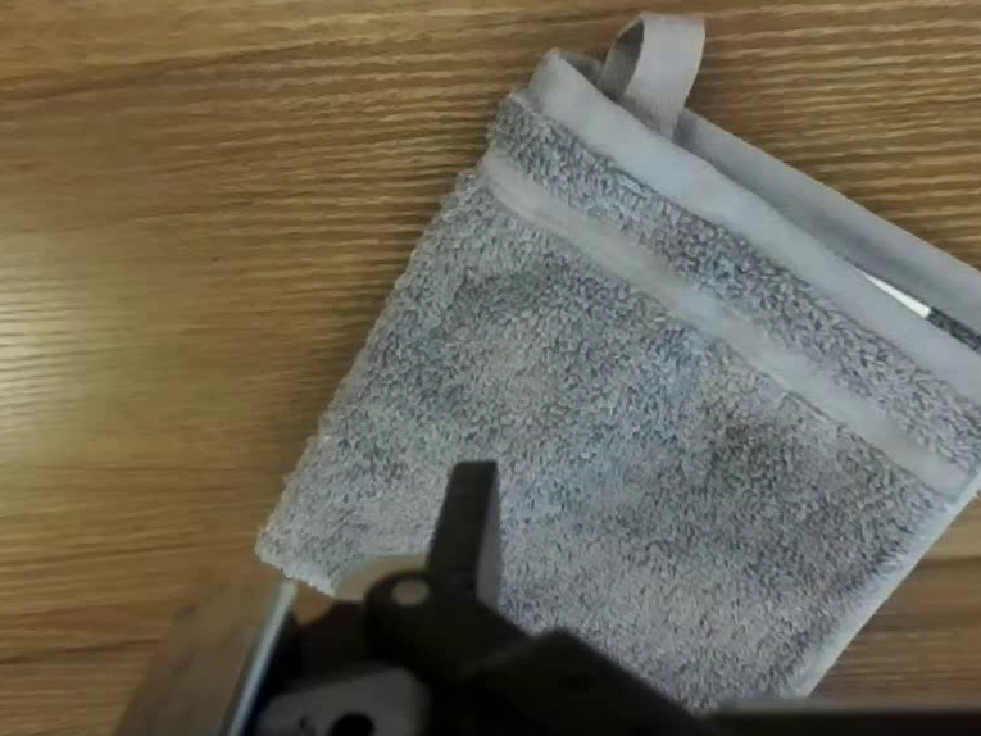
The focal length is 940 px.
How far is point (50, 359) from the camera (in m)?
0.293
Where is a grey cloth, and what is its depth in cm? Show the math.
Location: (744, 430)
Endpoints: (422, 240), (867, 617)
Apparent size = sqrt((867 - 422)^2 + (617 - 240)^2) = 583 px
Physical size: about 17.7 cm
Distance from the camera = focal length * physical size / apparent size = 940 * 17.7 / 583 = 28.5 cm
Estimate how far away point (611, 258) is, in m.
0.267
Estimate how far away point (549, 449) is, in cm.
28.8
